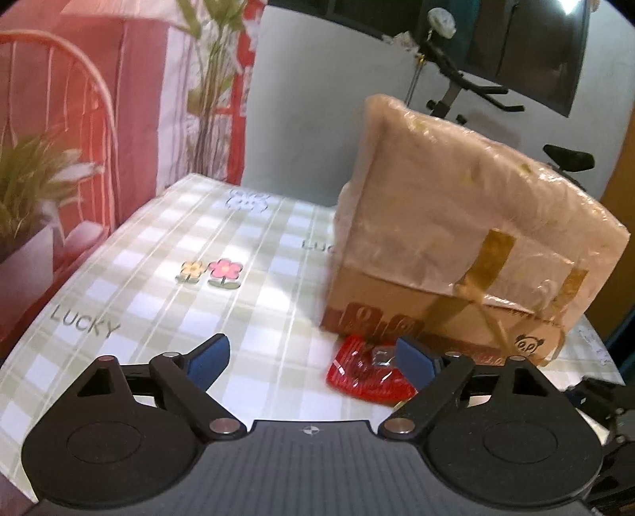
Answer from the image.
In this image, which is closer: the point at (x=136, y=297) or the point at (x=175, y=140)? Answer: the point at (x=136, y=297)
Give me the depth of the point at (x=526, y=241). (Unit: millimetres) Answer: approximately 194 mm
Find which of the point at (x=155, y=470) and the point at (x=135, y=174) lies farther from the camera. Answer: the point at (x=135, y=174)
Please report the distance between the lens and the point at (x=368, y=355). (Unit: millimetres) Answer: approximately 274 mm
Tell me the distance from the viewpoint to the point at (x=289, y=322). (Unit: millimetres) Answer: approximately 303 mm
